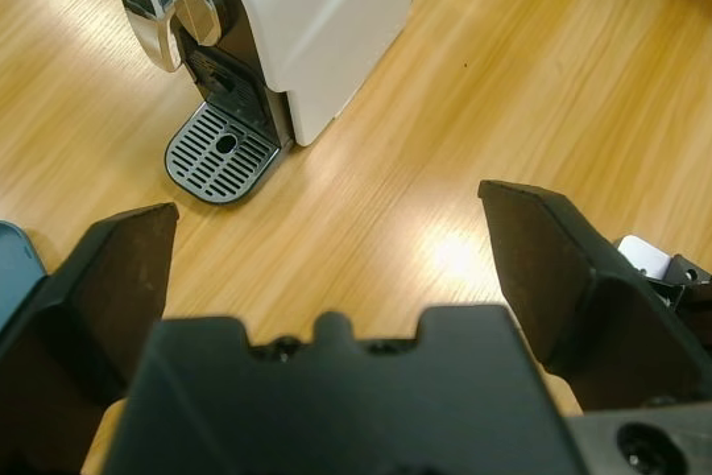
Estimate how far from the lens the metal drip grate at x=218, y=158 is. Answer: Approximately 337mm.
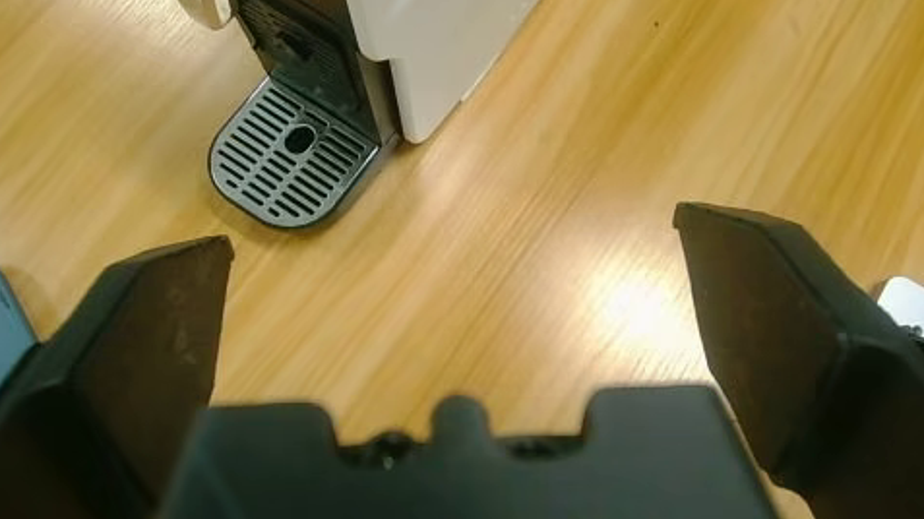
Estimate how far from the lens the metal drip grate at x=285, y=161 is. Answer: Approximately 330mm.
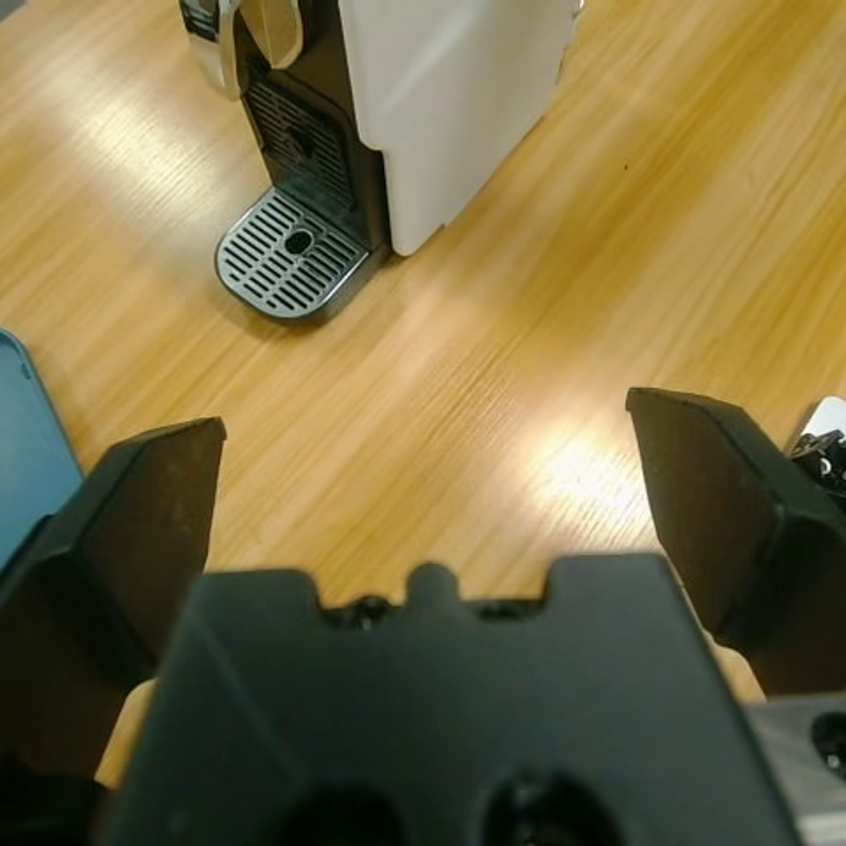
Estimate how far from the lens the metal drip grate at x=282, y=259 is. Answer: Approximately 334mm.
